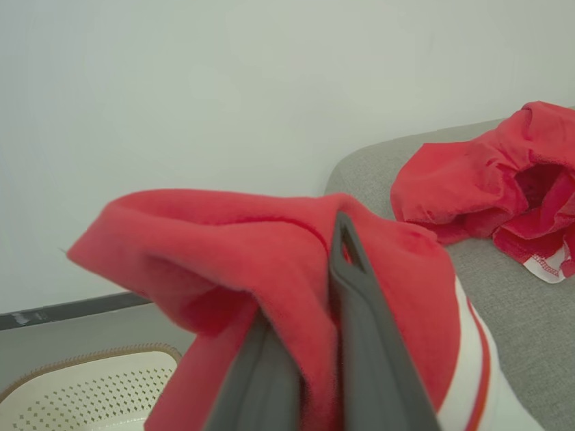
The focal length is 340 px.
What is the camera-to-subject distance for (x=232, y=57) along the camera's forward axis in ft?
1.688

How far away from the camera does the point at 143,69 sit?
513 millimetres

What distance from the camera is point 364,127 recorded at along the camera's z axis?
0.592 metres

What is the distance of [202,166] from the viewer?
0.611m

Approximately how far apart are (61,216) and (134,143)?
21.7 centimetres

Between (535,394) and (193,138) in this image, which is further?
(193,138)

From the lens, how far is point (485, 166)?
255 mm

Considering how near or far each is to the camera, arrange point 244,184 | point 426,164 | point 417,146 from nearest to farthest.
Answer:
point 426,164 < point 417,146 < point 244,184

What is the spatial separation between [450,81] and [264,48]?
0.317 meters

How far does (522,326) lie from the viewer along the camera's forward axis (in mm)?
225

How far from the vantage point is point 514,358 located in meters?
0.214

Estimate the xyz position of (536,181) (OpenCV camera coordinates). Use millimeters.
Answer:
(199, -27, 254)

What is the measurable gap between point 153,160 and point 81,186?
14.2 cm

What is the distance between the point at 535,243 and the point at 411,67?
389 mm

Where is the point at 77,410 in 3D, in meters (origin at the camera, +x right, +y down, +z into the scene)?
(-0.331, 0.309, 0.538)

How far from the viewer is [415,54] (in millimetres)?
529

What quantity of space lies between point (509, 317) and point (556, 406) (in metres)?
0.060

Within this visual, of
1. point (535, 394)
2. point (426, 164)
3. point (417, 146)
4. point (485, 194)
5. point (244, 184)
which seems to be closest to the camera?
point (535, 394)

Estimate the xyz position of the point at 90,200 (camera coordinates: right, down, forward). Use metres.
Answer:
(-0.359, -0.028, 0.629)

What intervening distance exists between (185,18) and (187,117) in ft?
0.479

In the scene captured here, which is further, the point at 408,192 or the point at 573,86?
the point at 573,86

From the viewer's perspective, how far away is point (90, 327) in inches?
29.57

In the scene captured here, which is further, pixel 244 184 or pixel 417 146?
pixel 244 184
